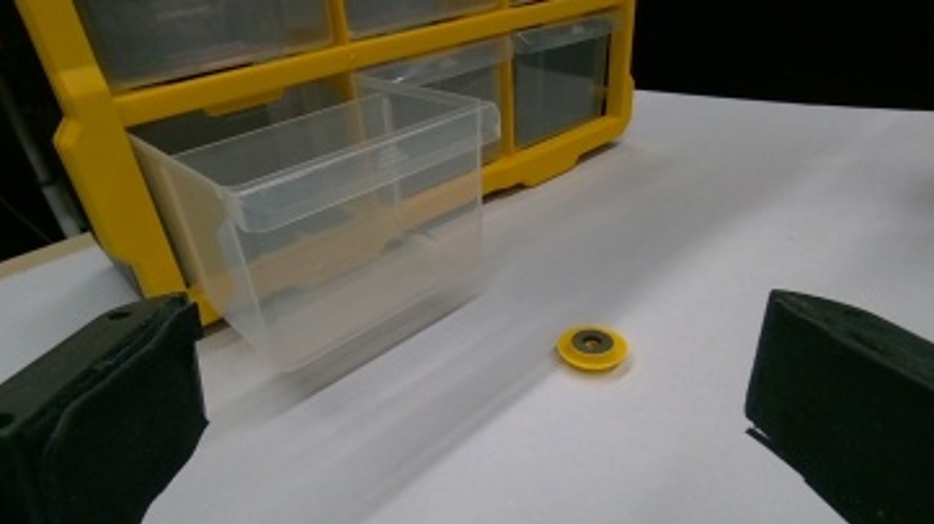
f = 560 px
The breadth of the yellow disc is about 0.030 m.
